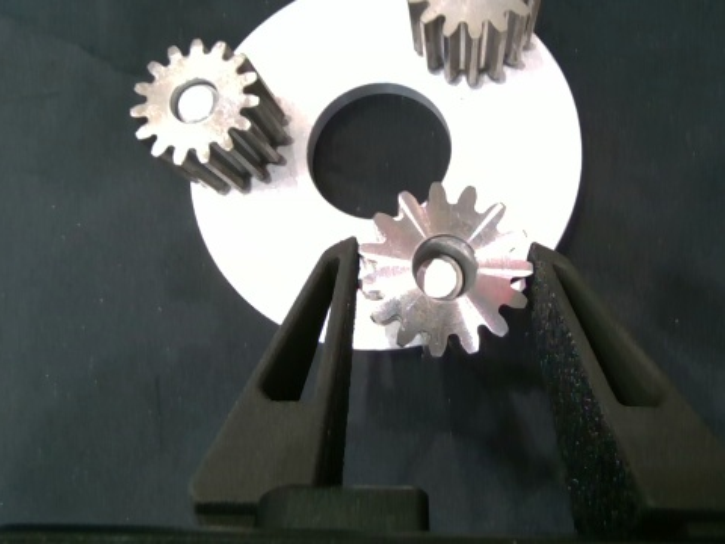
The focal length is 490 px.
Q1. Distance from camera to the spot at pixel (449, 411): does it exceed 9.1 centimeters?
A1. Yes.

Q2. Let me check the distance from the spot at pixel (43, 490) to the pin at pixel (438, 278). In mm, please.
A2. My estimate is 160 millimeters.

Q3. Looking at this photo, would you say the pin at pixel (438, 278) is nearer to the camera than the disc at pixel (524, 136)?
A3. Yes.

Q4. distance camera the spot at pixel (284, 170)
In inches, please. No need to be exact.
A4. Looks like 7 inches.

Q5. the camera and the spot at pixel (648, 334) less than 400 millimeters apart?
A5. Yes.

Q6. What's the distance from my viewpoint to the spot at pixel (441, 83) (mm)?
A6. About 169 millimeters from the camera.

